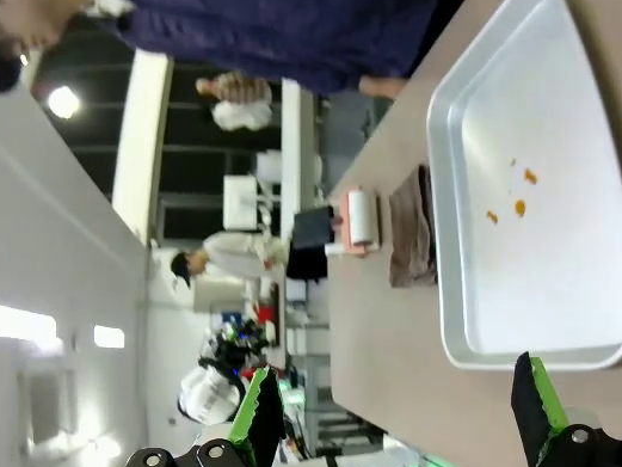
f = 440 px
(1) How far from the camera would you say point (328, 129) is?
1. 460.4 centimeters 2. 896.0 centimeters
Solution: 1. 460.4 centimeters
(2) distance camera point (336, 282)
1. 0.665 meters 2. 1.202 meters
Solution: 2. 1.202 meters
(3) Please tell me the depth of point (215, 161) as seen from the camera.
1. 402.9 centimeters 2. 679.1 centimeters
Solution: 2. 679.1 centimeters
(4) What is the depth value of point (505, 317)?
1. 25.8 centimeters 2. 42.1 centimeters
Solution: 2. 42.1 centimeters
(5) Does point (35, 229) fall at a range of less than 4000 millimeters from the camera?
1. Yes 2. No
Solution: 1. Yes
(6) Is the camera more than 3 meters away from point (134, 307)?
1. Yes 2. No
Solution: 1. Yes
